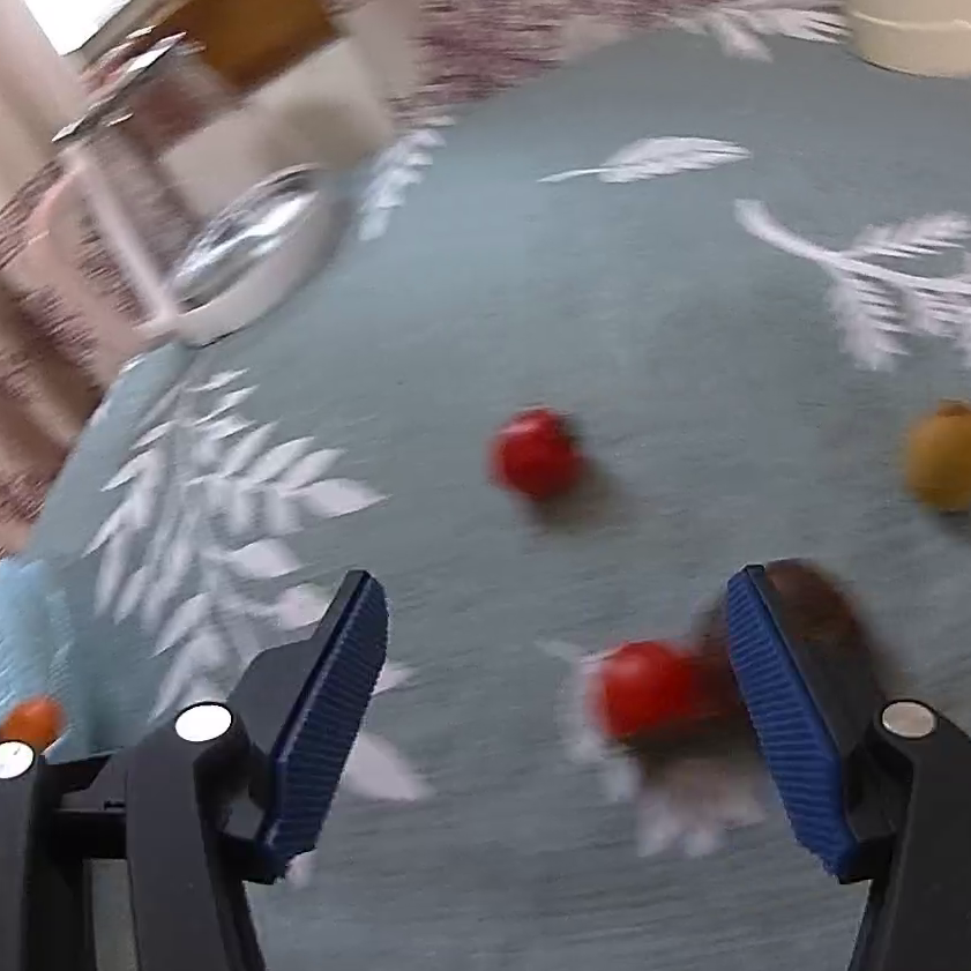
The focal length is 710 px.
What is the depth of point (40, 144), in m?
0.531
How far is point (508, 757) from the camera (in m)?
0.175
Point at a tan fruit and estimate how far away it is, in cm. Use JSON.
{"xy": [956, 447], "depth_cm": 15.7}
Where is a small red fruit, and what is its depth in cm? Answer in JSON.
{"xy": [533, 447], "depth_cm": 22.2}
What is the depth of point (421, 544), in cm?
24.3
